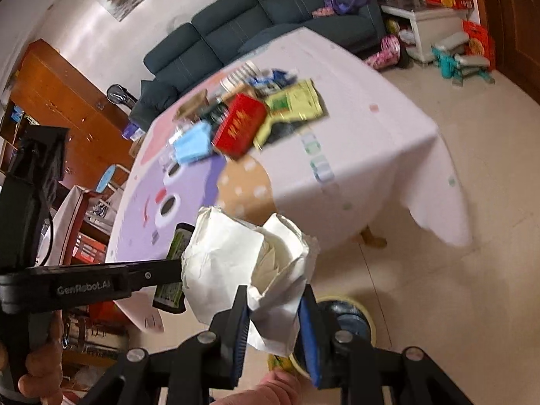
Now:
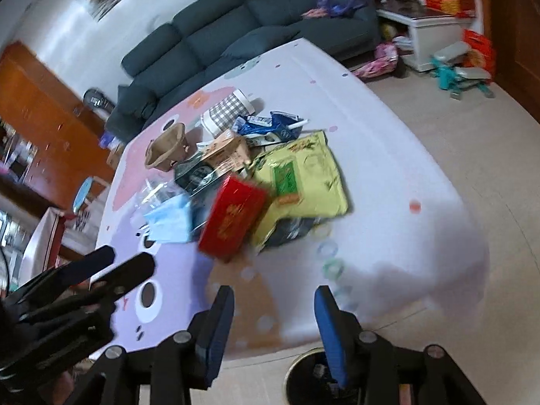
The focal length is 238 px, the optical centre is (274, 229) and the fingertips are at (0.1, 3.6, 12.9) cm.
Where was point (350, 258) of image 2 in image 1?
[325, 141]
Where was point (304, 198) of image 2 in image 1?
[292, 110]
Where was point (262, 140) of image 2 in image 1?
[266, 88]
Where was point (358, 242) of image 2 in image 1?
[331, 131]
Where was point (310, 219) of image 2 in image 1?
[296, 122]
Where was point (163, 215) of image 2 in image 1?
[189, 138]
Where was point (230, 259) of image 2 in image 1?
[238, 158]
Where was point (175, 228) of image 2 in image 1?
[197, 145]
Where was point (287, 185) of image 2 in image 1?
[281, 105]
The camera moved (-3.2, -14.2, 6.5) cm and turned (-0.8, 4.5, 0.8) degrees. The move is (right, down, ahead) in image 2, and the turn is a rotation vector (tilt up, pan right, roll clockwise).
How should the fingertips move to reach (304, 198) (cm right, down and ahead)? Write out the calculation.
Match in image 1: (292, 110)
Lens distortion: too large to triangulate
Depth by eye ≈ 24.1 cm
Right of the camera = (x - centre x) × depth / focal length = (304 - 274) × 24.1 / 238 = 3.0 cm
Down from the camera = (y - centre y) × depth / focal length = (198 - 229) × 24.1 / 238 = -3.1 cm
From the fingertips = (right, down, depth) - fingertips = (3.0, -3.1, 24.1) - (0.1, 3.6, 12.9) = (2.9, -6.7, 11.2) cm
If I closed now, would that point be between the fingertips? no
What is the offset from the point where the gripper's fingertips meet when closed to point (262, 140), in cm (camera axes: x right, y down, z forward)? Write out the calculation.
Match in image 1: (266, 88)
Lens distortion: too large to triangulate
Depth by eye ≈ 31.9 cm
Right of the camera ≈ -1.7 cm
Down from the camera ≈ -12.6 cm
From the fingertips = (right, down, depth) - fingertips = (-1.7, -12.6, 31.9) - (0.1, 3.6, 12.9) = (-1.8, -16.2, 19.0) cm
If I closed now, would that point be between the fingertips? no
